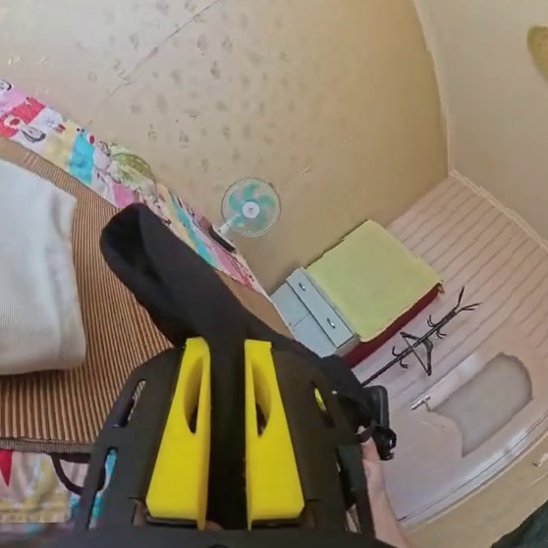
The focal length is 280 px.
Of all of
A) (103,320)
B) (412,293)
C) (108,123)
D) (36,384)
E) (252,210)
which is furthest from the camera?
(412,293)

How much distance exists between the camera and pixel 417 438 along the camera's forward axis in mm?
2200

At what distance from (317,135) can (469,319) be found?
2225mm

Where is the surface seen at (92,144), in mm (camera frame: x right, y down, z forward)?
(-935, -770, 1257)

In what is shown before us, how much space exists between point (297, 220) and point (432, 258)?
159.1 cm

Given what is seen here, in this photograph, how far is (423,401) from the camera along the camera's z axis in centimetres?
233.5

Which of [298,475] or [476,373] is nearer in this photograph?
[298,475]

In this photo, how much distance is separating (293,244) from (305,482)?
9.142 feet

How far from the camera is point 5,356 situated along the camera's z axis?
0.646ft

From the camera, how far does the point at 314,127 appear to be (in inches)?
84.15

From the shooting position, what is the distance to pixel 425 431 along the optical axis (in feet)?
7.22

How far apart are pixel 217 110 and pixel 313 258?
1.85 metres

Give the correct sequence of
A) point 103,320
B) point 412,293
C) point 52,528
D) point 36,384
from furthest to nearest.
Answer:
point 412,293
point 103,320
point 36,384
point 52,528

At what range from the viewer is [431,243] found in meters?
2.99

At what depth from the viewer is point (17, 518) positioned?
0.12 m

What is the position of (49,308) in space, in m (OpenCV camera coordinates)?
(-0.279, 0.029, 0.273)

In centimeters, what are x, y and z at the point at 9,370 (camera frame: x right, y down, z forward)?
(-29.5, 9.0, 20.3)

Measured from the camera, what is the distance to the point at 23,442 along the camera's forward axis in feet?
0.58

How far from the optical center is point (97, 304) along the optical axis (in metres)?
0.47

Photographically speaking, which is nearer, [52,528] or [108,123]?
[52,528]

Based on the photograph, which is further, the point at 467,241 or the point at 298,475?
the point at 467,241

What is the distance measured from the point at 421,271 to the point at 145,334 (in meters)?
2.69

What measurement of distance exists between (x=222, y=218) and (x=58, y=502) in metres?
2.14
